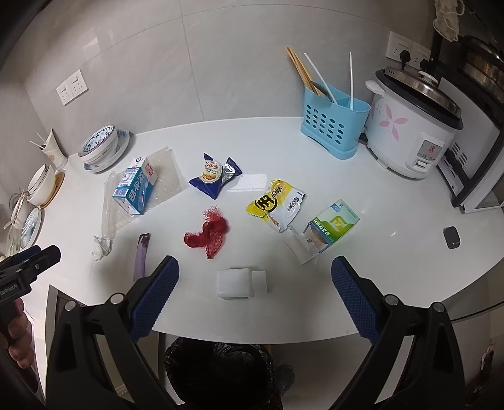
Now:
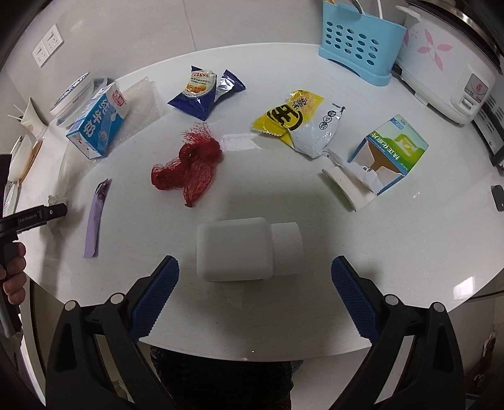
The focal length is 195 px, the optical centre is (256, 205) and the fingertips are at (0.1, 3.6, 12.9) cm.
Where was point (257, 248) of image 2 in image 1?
[244, 283]
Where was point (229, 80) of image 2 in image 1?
[231, 167]
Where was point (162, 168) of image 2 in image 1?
[191, 234]
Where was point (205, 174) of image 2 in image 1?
[218, 240]
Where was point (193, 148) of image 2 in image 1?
[210, 224]
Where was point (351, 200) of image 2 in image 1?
[298, 258]
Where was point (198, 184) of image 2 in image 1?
[214, 246]
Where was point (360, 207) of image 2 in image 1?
[303, 262]
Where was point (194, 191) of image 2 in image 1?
[212, 250]
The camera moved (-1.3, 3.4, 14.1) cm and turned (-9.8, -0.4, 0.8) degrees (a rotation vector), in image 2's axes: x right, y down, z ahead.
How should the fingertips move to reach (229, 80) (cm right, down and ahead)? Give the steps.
Same point in image 1: (231, 167)
Lens distortion: too large to triangulate
Estimated depth ≈ 23.1 cm
Right of the camera ≈ -3.9 cm
Down from the camera ≈ -17.6 cm
Offset = (right, down, depth) - fingertips = (-3.9, -17.6, 23.1) - (0.1, 3.6, 12.9) = (-4.0, -21.2, 10.2) cm
Between the fingers? no
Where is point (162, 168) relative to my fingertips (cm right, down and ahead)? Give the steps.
Same point in image 1: (191, 234)
Lens distortion: too large to triangulate
Estimated depth ≈ 17.9 cm
Right of the camera ≈ -9.6 cm
Down from the camera ≈ -3.8 cm
Offset = (right, down, depth) - fingertips = (-9.6, -3.8, 17.9) - (0.1, 3.6, 12.9) = (-9.7, -7.4, 5.0) cm
Between the fingers? no
